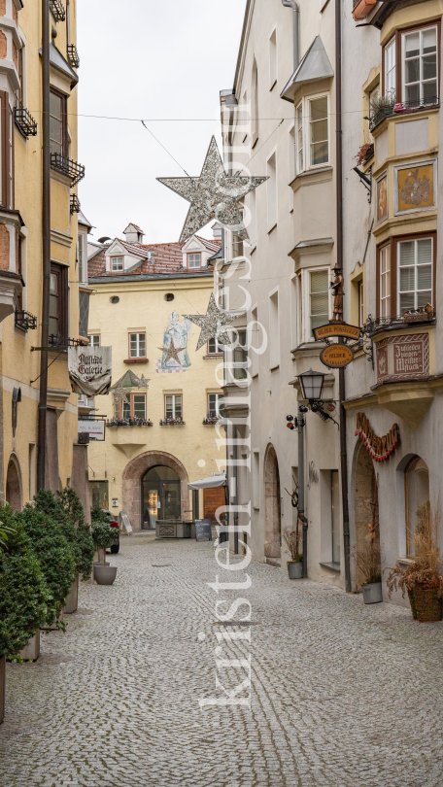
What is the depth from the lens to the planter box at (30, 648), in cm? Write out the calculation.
Opposite edges: (39, 631), (20, 658)
Physical size across the line of sight: about 37.1 cm
Size in the image = sqrt((39 - 20)^2 + (658 - 631)^2) = 33 px
Focal length: about 960 px
Distance = focal length * physical size / size in the image = 960 * 37.1 / 33 = 1079.3 cm
